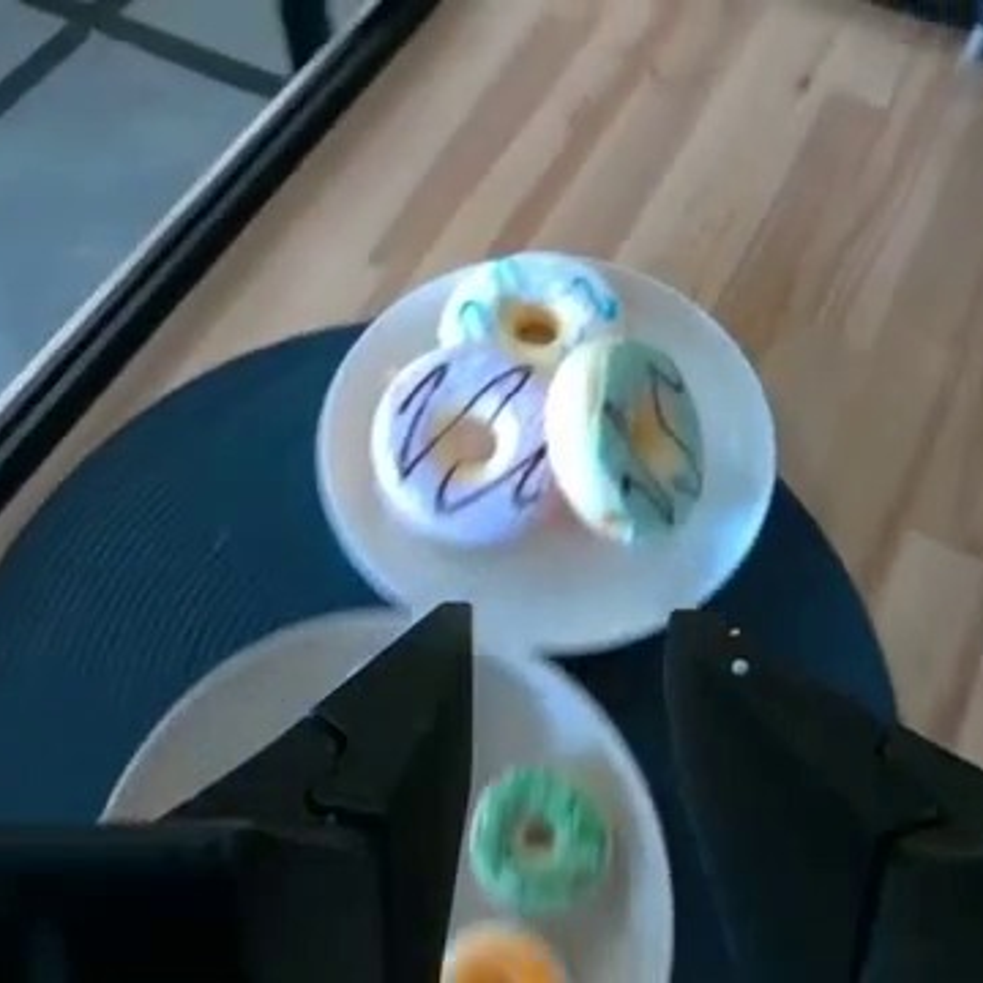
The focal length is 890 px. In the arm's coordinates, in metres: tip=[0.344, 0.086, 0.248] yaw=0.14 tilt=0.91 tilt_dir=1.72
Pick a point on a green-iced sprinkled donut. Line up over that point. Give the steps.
Green-iced sprinkled donut: pixel (539, 836)
Spot straight below the gripper: (549, 902)
Offset right in the image ≈ -0.003 m
Offset up in the image ≈ 0.022 m
Image right, in the arm's axes = (cos(yaw), sin(yaw)) = (cos(0.14), sin(0.14)) = (0.990, 0.140)
Image up, in the arm's axes = (-sin(yaw), cos(yaw)) = (-0.140, 0.990)
Move = offset right × image right + offset up × image up = -0.003 × (0.990, 0.140) + 0.022 × (-0.140, 0.990) = (-0.006, 0.021) m
New position = tip + move = (0.344, 0.086) + (-0.006, 0.021) = (0.338, 0.107) m
Length of the move = √((-0.006)² + 0.021²) = 0.022 m
Lined up before the move (within 0.02 m)? 0.022 ≥ 0.02, so no
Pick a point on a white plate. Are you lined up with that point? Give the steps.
White plate: pixel (544, 724)
Spot straight below the gripper: (549, 902)
Offset right in the image ≈ -0.001 m
Offset up in the image ≈ 0.060 m
Image right, in the arm's axes = (cos(yaw), sin(yaw)) = (cos(0.14), sin(0.14)) = (0.990, 0.140)
Image up, in the arm's axes = (-sin(yaw), cos(yaw)) = (-0.140, 0.990)
Move = offset right × image right + offset up × image up = -0.001 × (0.990, 0.140) + 0.060 × (-0.140, 0.990) = (-0.009, 0.059) m
New position = tip + move = (0.344, 0.086) + (-0.009, 0.059) = (0.335, 0.145) m
Length of the move = √((-0.009)² + 0.059²) = 0.060 m
Lined up (within 0.02 m)? 0.060 ≥ 0.02, so no
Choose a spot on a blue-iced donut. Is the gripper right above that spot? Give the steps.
Blue-iced donut: pixel (533, 301)
Spot straight below the gripper: (549, 902)
Offset right in the image ≈ -0.002 m
Offset up in the image ≈ 0.237 m
Image right, in the arm's axes = (cos(yaw), sin(yaw)) = (cos(0.14), sin(0.14)) = (0.990, 0.140)
Image up, in the arm's axes = (-sin(yaw), cos(yaw)) = (-0.140, 0.990)
Move = offset right × image right + offset up × image up = -0.002 × (0.990, 0.140) + 0.237 × (-0.140, 0.990) = (-0.035, 0.234) m
New position = tip + move = (0.344, 0.086) + (-0.035, 0.234) = (0.309, 0.320) m
Length of the move = √((-0.035)² + 0.234²) = 0.237 m
Lined up (within 0.02 m)? 0.237 ≥ 0.02, so no
